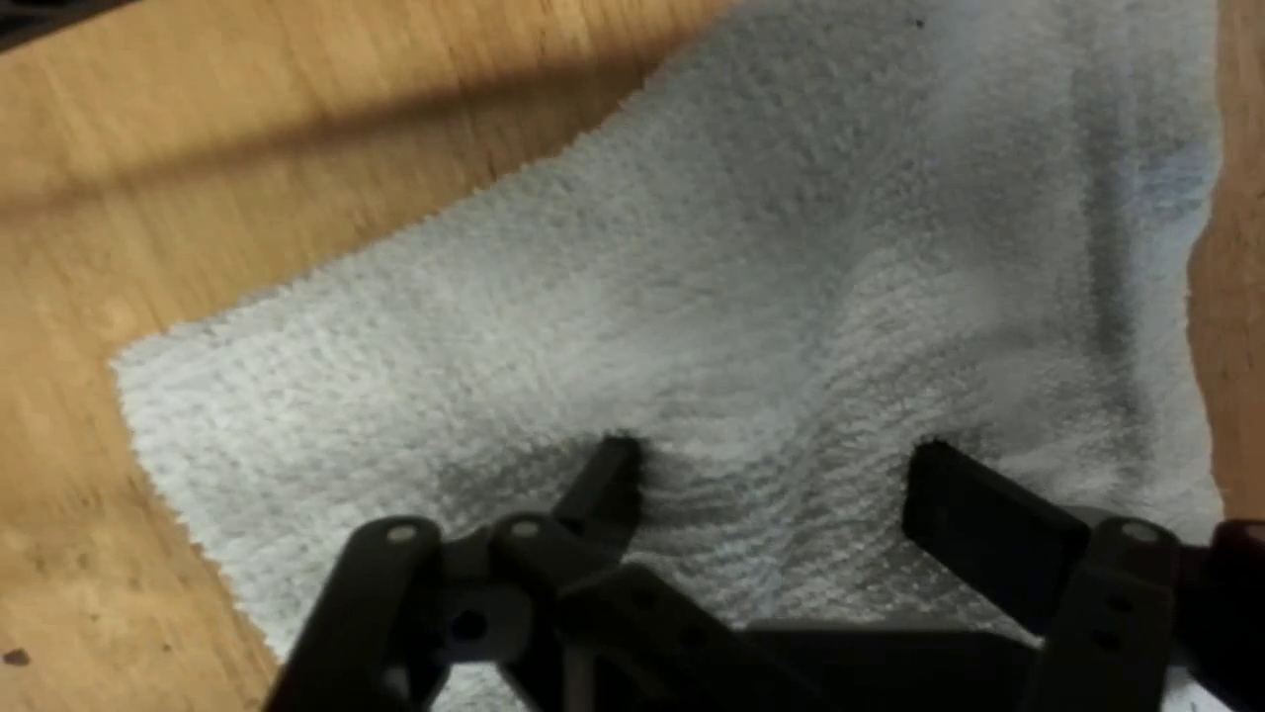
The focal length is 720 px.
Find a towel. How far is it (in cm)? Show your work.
Location: (841, 263)
Opposite edges: (142, 340), (1184, 308)
Span in pixels = √((1184 − 142)² + (340 − 308)²) = 1042 px
Real span ≈ 21.1 cm
Depth = focal length × real span ÷ span in pixels = 720 × 21.1 ÷ 1042 = 14.6 cm
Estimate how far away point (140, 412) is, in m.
0.150
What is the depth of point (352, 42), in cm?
14.2
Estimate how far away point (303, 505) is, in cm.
15.0
